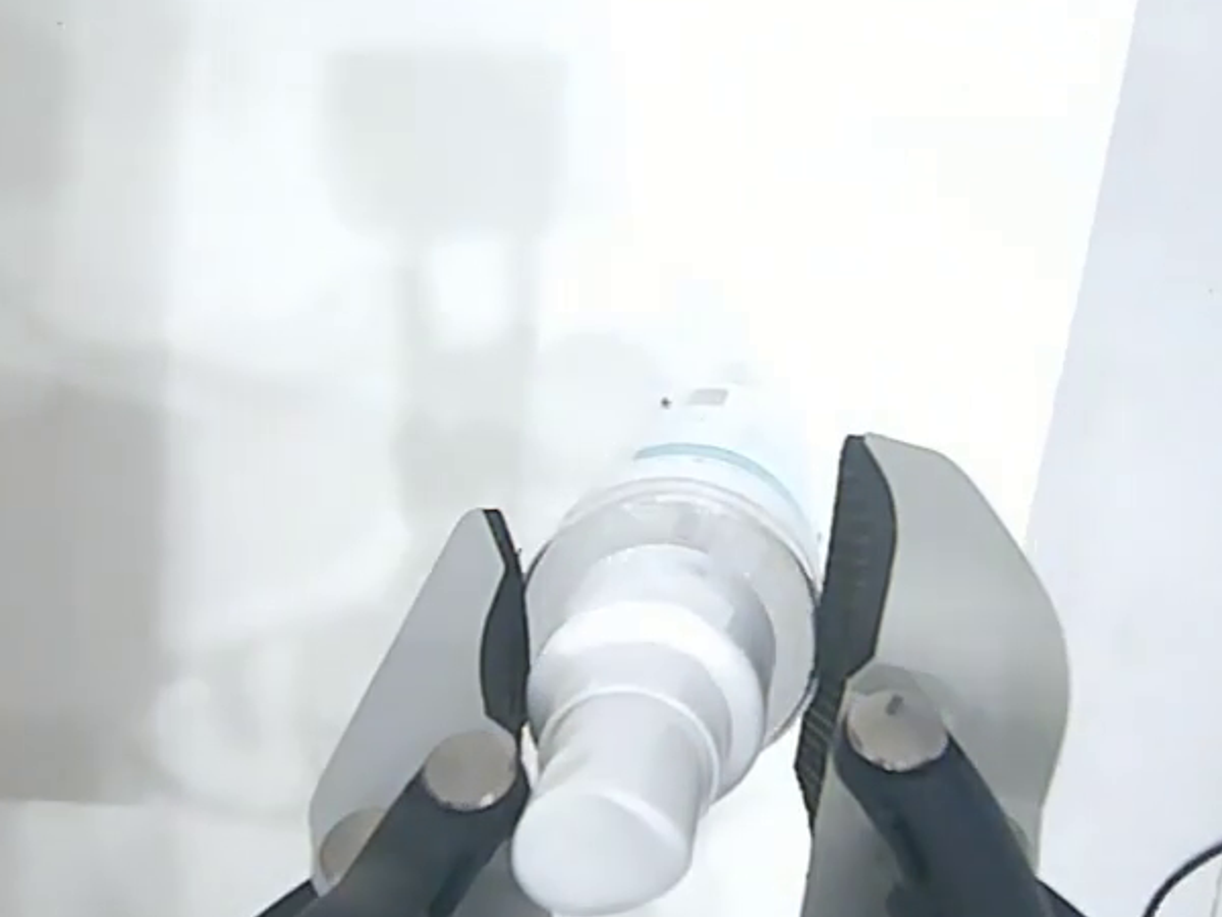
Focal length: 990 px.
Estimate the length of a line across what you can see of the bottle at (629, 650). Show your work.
Actual size ≈ 3.0 cm
Endpoints: (532, 642), (810, 667)
Size in the image = √((810 - 532)² + (667 - 642)²) = 279 px
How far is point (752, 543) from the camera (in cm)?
10.8
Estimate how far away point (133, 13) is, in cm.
22.7
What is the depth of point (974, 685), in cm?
9.5
